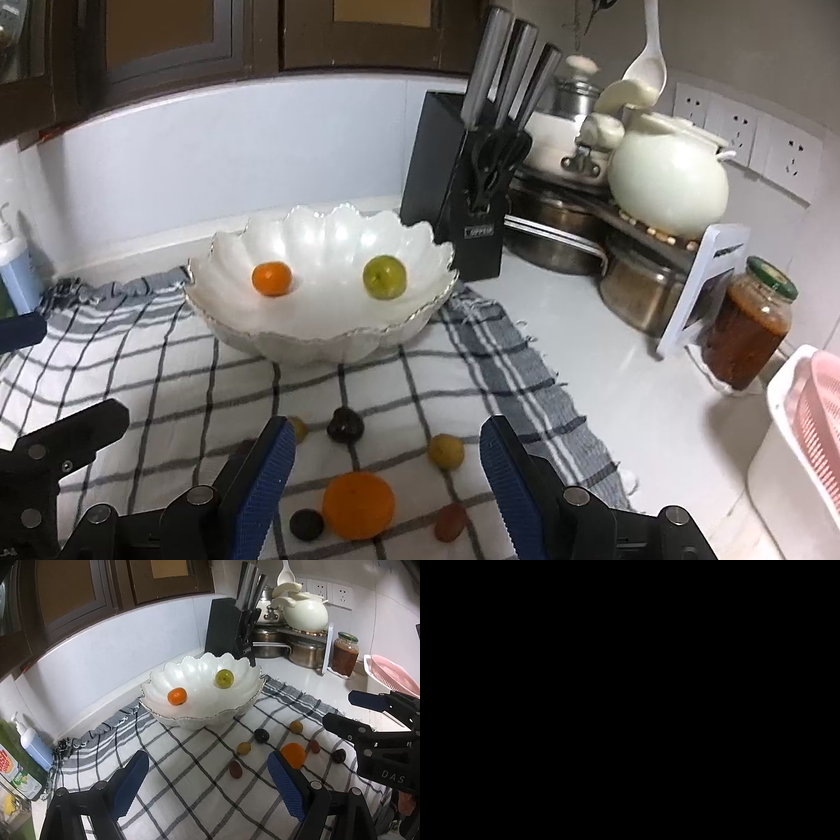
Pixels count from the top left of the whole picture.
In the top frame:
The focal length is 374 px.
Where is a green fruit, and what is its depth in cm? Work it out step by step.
Pixel: (384, 277)
Edges: (362, 277), (407, 277)
Span in the image = 407 - 362 = 45 px
True span ≈ 4.8 cm
Distance from the camera = focal length × true span / span in the image = 374 × 4.8 / 45 = 39.9 cm
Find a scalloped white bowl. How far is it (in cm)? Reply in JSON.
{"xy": [322, 292], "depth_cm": 43.2}
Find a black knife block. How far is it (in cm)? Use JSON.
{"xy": [458, 190], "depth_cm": 40.4}
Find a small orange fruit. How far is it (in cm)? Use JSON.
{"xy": [271, 279], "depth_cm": 39.9}
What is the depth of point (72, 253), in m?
0.411
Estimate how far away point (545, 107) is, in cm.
42.9
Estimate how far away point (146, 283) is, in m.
0.445
